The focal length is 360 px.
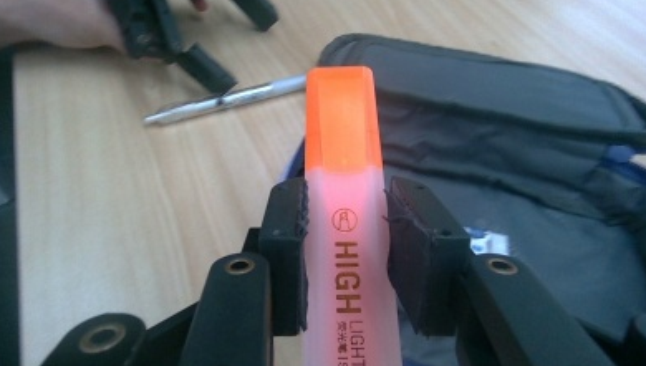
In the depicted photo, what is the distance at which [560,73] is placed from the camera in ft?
0.877

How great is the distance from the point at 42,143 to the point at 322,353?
270mm

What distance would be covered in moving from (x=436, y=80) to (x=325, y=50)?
0.284 ft

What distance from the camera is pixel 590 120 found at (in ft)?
0.715

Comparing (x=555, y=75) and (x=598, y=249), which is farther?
(x=555, y=75)

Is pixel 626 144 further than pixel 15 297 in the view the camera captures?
No

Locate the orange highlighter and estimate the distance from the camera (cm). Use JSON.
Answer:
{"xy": [345, 237], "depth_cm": 9.2}

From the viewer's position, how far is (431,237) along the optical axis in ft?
0.235

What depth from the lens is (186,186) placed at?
0.768 ft

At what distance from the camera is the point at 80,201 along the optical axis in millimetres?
226

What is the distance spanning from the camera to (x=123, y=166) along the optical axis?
0.241 metres

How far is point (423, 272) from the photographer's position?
74 millimetres

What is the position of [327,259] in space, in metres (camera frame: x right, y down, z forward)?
(0.001, 0.019, 0.090)

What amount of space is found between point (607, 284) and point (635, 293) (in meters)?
0.013

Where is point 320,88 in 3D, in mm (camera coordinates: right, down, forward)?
(-1, -31, 118)

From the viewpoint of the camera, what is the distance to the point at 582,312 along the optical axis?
186mm

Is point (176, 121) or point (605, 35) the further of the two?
point (605, 35)

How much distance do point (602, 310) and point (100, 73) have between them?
37.7cm
